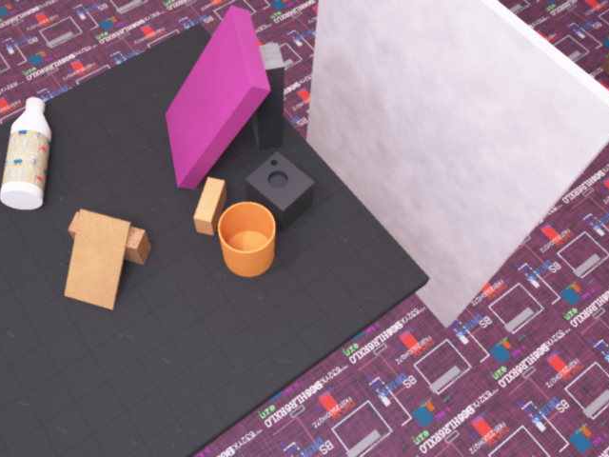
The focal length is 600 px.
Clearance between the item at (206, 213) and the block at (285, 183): 3.4 centimeters
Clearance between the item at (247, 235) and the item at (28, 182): 29.6 centimeters
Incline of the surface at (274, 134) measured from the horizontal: 90°
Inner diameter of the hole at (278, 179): 3.1 centimeters
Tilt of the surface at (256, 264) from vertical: 1°
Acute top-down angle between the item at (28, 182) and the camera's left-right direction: 85°
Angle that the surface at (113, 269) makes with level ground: 36°
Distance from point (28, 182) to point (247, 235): 34.8 centimeters
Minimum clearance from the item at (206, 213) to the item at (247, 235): 2.4 centimeters
